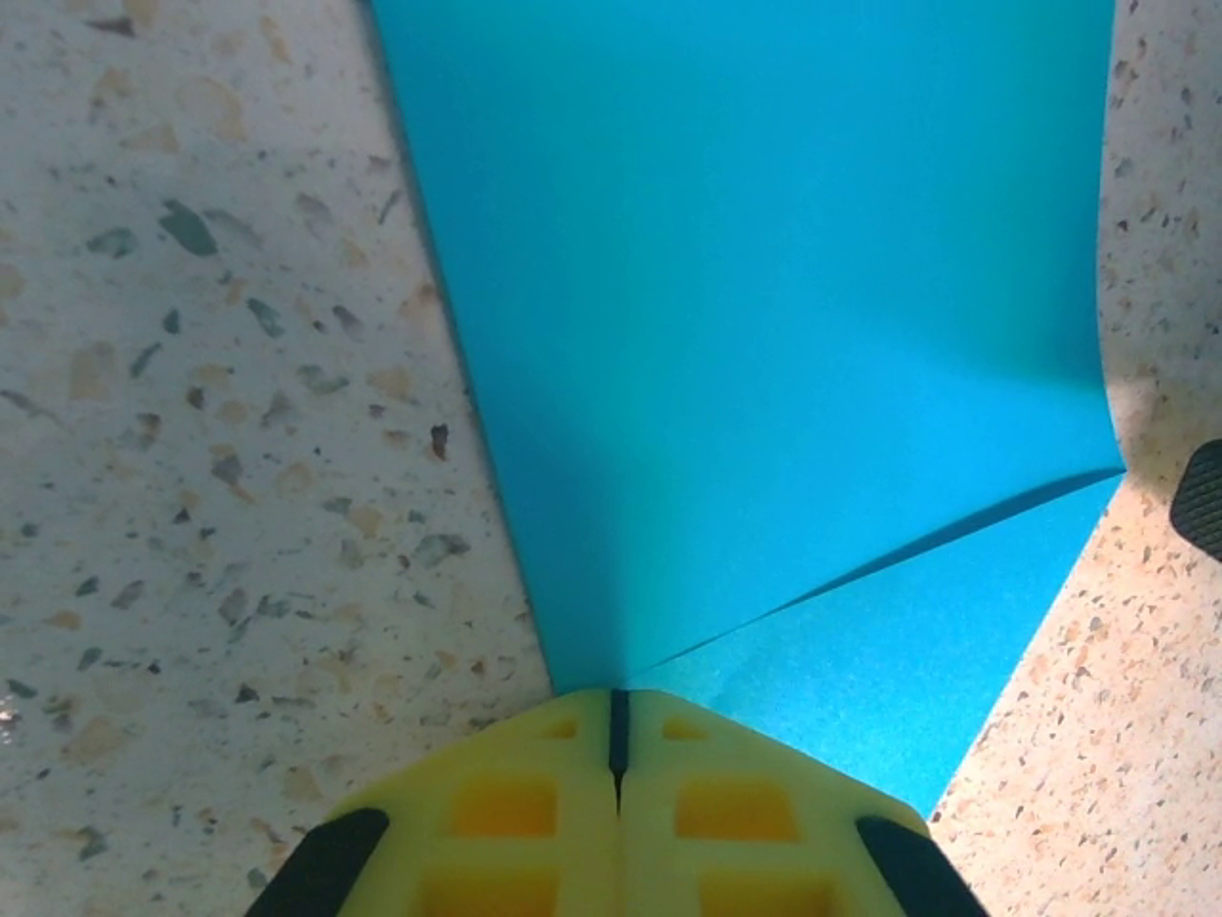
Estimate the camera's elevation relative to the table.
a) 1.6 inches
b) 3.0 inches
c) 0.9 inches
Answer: b)
